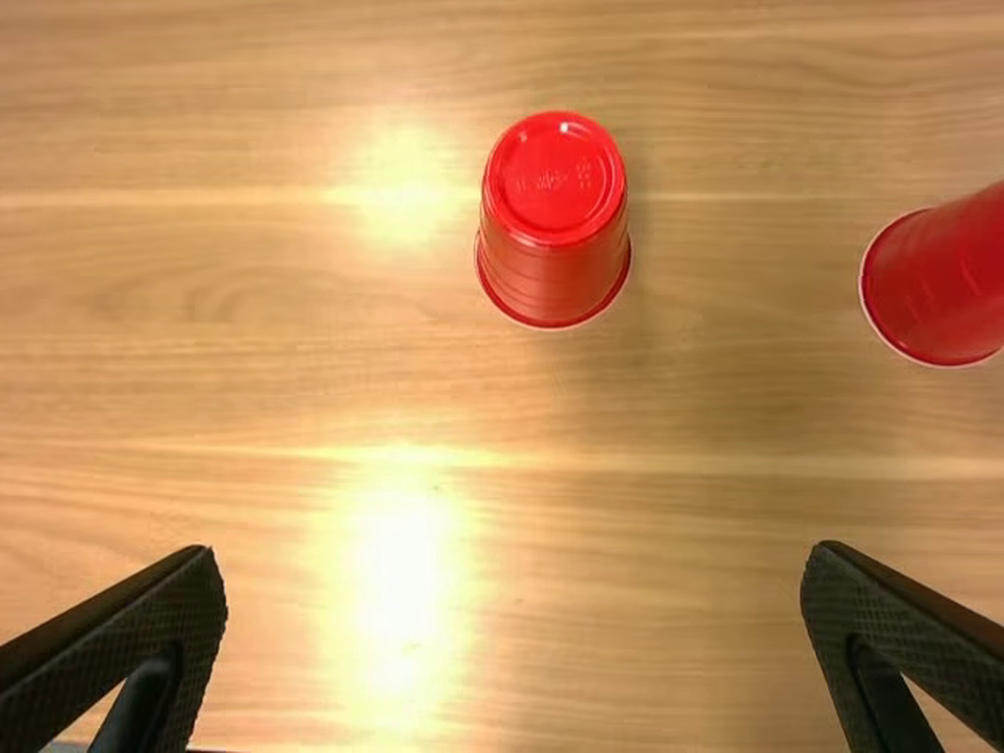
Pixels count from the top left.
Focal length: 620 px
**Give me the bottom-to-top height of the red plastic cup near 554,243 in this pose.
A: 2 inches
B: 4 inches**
B

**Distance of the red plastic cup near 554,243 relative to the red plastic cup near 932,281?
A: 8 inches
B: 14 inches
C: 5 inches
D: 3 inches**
A

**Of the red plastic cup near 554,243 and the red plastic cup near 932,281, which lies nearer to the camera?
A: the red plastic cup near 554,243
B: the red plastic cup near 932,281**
A

